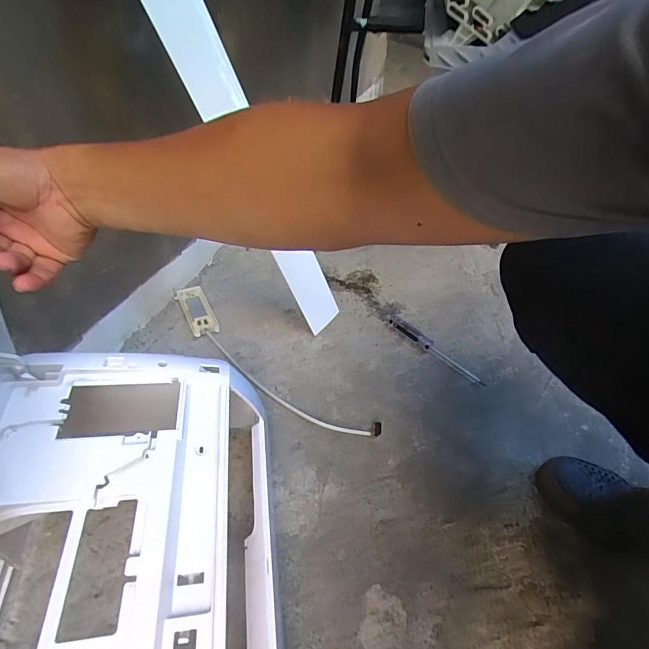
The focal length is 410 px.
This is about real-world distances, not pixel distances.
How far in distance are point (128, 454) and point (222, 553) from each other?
137 millimetres

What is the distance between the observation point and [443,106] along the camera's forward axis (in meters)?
0.207

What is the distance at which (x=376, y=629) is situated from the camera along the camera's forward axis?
1.658 ft

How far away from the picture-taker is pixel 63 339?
627 millimetres

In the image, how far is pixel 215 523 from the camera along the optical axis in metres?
0.401

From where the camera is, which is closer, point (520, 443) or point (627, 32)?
point (627, 32)

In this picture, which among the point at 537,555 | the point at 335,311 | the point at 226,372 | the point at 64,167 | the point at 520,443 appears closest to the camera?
the point at 64,167

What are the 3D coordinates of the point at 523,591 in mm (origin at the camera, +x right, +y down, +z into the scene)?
(264, 354, 545)

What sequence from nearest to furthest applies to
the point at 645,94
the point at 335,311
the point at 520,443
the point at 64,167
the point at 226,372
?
the point at 645,94 → the point at 64,167 → the point at 226,372 → the point at 520,443 → the point at 335,311

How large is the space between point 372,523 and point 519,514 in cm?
22.7

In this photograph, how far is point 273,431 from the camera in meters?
0.674

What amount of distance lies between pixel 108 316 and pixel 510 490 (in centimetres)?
71.9

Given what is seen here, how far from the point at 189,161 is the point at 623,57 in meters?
0.256

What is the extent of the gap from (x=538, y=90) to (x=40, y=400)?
0.514 m

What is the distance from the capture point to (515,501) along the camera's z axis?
0.630 metres

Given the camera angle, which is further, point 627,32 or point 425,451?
point 425,451

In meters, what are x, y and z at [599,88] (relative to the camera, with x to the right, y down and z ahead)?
(0.113, -0.097, 0.169)

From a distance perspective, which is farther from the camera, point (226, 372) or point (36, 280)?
point (226, 372)

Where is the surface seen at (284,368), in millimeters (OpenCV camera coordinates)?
(-74, 82, 770)

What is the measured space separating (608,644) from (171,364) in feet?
2.114

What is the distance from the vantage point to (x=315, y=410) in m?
0.712

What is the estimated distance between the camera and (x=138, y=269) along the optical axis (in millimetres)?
759

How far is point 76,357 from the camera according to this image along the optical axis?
0.475 meters
